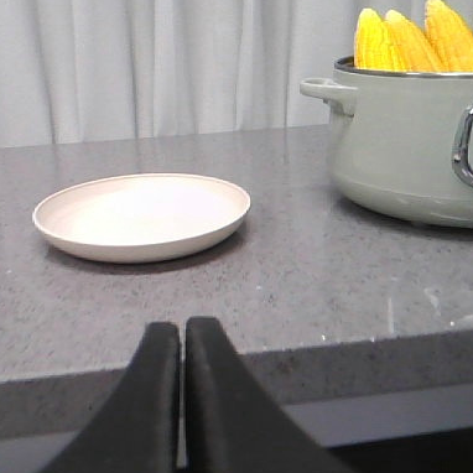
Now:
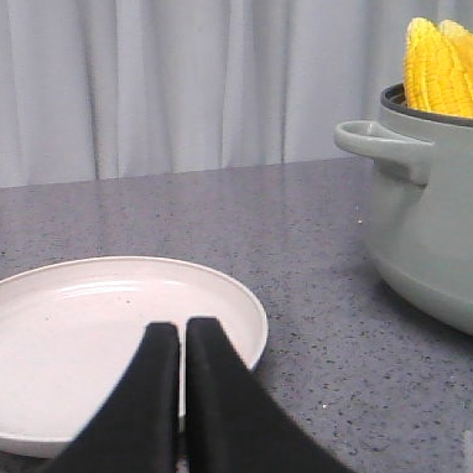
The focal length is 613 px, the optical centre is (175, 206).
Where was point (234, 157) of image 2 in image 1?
[245, 122]
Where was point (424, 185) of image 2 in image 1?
[352, 115]
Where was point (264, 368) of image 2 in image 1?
[248, 231]
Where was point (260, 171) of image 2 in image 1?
[266, 132]
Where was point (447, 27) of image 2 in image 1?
[390, 15]
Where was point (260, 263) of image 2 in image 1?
[255, 185]
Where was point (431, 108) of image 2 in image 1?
[365, 68]
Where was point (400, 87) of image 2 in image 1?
[352, 57]
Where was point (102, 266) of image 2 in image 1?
[144, 180]
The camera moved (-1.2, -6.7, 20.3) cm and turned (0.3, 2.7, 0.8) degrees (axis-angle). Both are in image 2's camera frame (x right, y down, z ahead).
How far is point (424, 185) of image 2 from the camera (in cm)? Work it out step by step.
Same point in image 1: (352, 115)
Lens distortion: small
With the camera's turn undone = (352, 115) rotated by (-0.3, -2.7, -0.8) degrees = (320, 117)
Disparity in x = 320 − 424 = -104 px
Pixels from centre = 320 − 175 = 145 px
Depth = (focal length × move right − pixels from centre × move ahead) ÷ disparity = (613 × (-1.2) − 145 × 20.3) ÷ (-104) = (-735.6 − 2943.5) ÷ (-104) = -3679.1 ÷ (-104) = 35.4 cm
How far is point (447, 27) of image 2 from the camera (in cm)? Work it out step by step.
Same point in image 1: (390, 15)
Lens distortion: small
With the camera's turn undone = (390, 15) rotated by (-0.3, -2.7, -0.8) degrees = (355, 19)
Disparity in x = 355 − 447 = -92 px
Pixels from centre = 355 − 175 = 180 px
Depth = (focal length × move right − pixels from centre × move ahead) ÷ disparity = (613 × (-1.2) − 180 × 20.3) ÷ (-92) = (-735.6 − 3654) ÷ (-92) = -4389.6 ÷ (-92) = 47.7 cm
